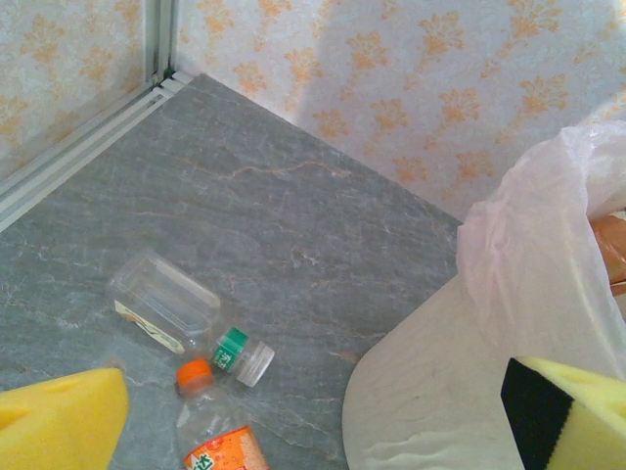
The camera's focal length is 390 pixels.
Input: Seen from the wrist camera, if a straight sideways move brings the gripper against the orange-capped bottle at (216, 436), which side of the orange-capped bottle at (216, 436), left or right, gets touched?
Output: right
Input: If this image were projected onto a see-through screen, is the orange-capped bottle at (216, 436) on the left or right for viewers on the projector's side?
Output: left
